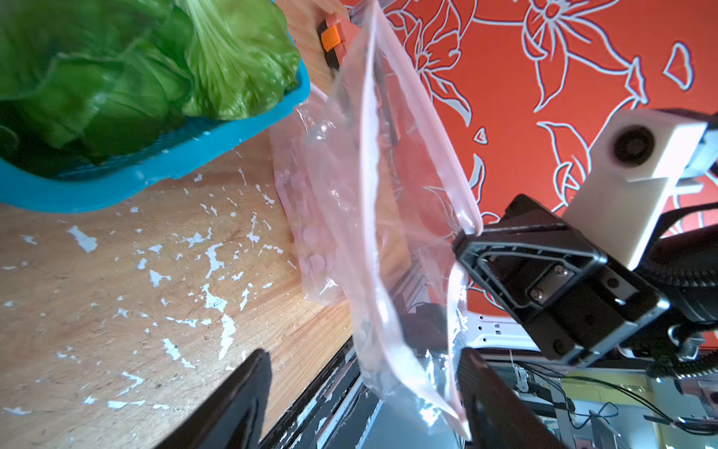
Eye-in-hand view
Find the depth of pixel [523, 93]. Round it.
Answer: around 62 centimeters
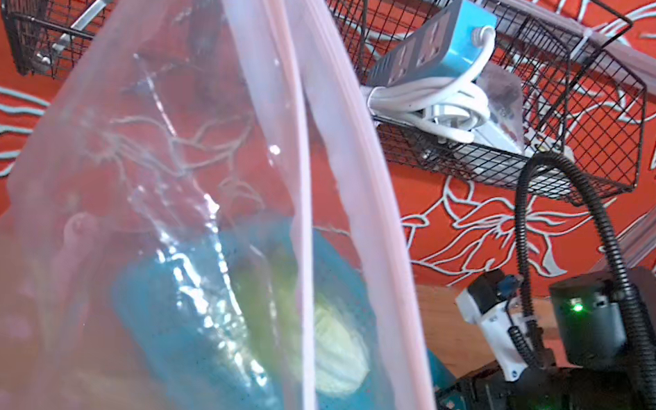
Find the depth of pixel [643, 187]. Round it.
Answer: around 78 centimeters
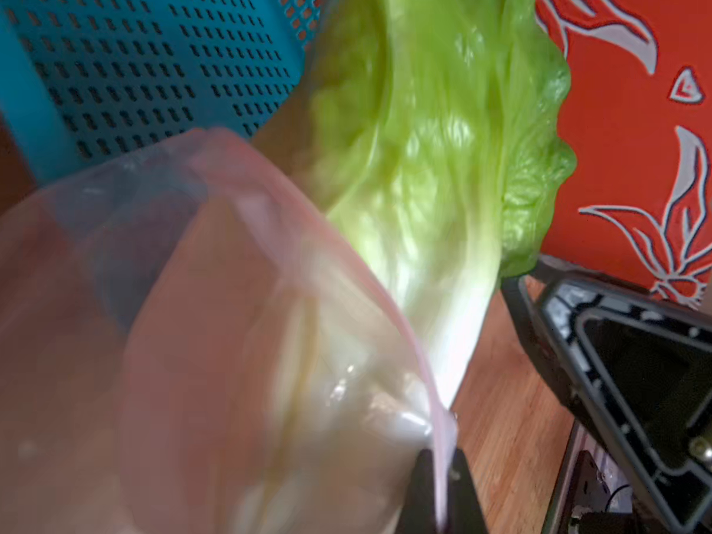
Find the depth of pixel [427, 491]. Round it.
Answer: around 8 centimeters
